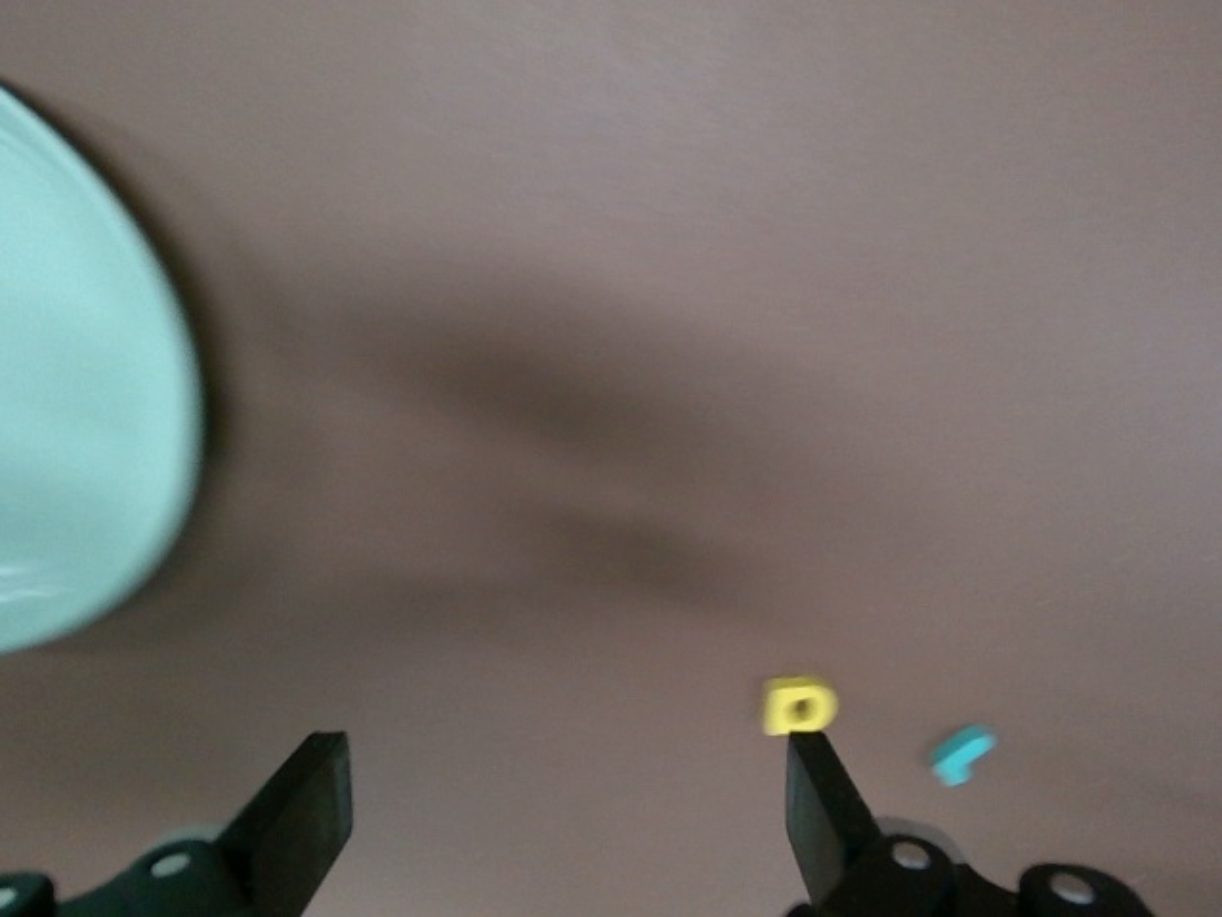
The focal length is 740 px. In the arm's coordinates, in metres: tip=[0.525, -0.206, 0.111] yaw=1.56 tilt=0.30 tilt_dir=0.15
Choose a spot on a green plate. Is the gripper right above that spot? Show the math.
Green plate: at (100, 371)
Spot straight below the gripper: (571, 517)
Error right in the picture ≈ -0.153 m
Error up in the picture ≈ 0.061 m
Picture right, in the arm's axes = (cos(yaw), sin(yaw)) = (cos(1.56), sin(1.56)) = (0.011, 1.000)
Picture up, in the arm's axes = (-sin(yaw), cos(yaw)) = (-1.000, 0.011)
Move = error right * picture right + error up * picture up = -0.153 * (0.011, 1.000) + 0.061 * (-1.000, 0.011) = (-0.063, -0.152) m
New position = tip + move = (0.525, -0.206) + (-0.063, -0.152) = (0.462, -0.358) m
Length of the move = sqrt((-0.063)^2 + (-0.152)^2) = 0.165 m
Lined up (within 0.02 m)? 0.165 >= 0.02, so no
